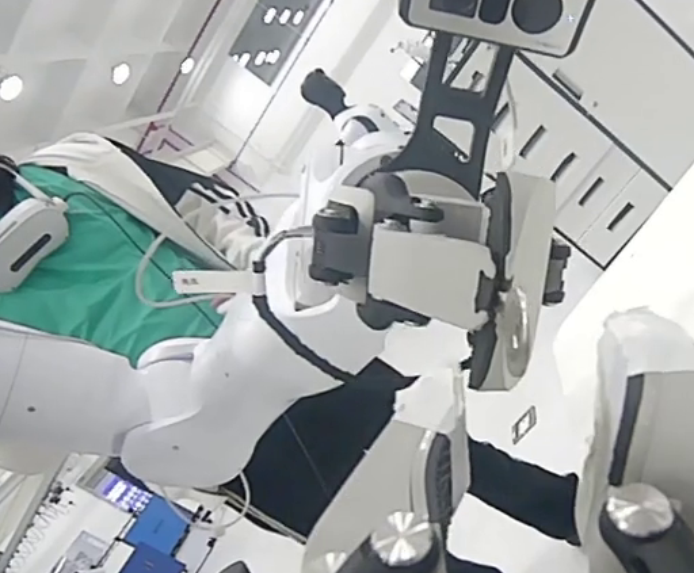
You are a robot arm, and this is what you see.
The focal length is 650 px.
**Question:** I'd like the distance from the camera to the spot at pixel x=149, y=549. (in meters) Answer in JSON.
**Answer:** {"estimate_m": 4.370}

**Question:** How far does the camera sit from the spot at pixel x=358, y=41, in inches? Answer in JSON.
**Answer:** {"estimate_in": 252.2}

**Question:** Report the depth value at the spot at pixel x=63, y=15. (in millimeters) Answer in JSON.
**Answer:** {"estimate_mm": 5501}

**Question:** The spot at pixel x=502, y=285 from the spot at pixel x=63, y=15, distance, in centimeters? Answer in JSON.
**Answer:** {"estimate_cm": 605.7}

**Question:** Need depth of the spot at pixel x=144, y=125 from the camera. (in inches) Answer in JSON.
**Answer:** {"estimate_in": 266.6}

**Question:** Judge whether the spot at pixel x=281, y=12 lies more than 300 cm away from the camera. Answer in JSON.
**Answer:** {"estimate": true}

